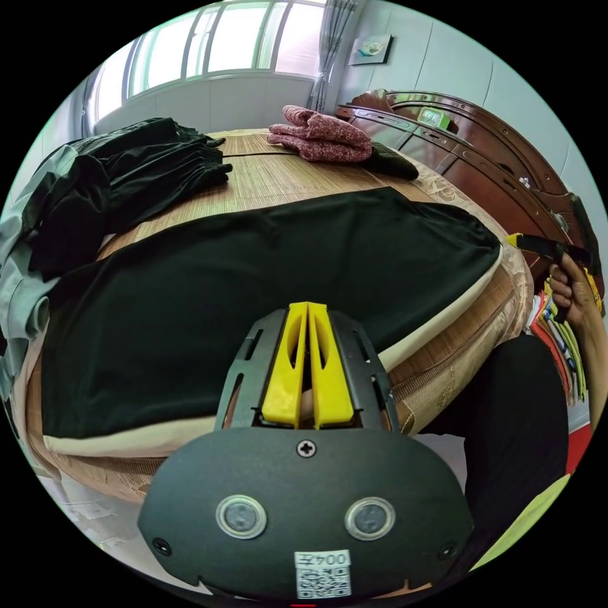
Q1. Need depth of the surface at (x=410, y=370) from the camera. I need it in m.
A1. 0.166 m

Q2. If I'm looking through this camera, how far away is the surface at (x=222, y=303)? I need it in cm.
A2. 16.9 cm

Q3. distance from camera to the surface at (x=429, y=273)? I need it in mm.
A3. 243 mm

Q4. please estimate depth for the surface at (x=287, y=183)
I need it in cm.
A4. 36.5 cm

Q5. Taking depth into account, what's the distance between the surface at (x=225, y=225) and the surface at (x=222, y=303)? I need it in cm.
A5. 13.1 cm

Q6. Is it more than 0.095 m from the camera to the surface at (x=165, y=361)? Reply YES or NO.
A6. YES

